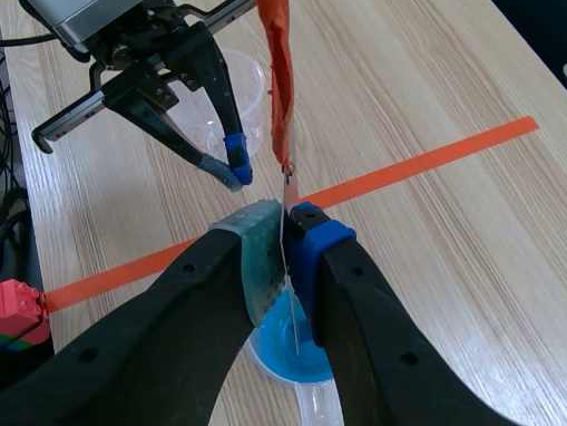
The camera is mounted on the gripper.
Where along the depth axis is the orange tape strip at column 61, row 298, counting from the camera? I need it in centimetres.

39.7

